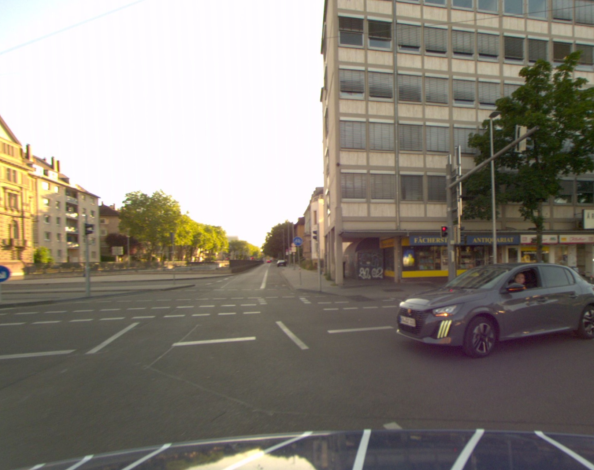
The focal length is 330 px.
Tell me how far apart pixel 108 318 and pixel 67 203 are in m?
70.4

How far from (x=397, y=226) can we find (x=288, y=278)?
13.4 metres

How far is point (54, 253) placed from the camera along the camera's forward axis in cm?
6724

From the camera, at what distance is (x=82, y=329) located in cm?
947

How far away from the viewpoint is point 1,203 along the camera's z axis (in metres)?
54.4

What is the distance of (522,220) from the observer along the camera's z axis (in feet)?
52.0

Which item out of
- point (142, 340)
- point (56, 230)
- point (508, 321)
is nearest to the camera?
point (508, 321)

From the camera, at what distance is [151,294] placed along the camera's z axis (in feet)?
60.7

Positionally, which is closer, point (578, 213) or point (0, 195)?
point (578, 213)

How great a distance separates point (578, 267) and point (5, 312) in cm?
3050

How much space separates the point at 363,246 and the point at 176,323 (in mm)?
16552

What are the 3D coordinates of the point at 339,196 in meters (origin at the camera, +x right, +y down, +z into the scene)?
(2.72, -2.27, 19.83)

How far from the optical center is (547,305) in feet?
15.5

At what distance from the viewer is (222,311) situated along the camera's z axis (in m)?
11.8

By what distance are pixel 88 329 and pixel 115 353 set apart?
2.98 meters

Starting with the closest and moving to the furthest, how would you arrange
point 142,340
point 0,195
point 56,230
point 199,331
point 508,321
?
point 508,321
point 142,340
point 199,331
point 0,195
point 56,230

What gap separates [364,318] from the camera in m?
9.34

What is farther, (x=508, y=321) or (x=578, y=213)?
(x=578, y=213)

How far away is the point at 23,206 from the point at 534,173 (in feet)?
218

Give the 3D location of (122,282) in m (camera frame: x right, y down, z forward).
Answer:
(-12.40, 3.66, 27.98)

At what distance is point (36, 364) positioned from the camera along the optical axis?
252 inches

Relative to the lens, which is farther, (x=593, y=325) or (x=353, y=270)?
(x=353, y=270)

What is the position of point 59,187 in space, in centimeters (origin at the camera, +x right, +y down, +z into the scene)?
(-4019, -779, 7052)
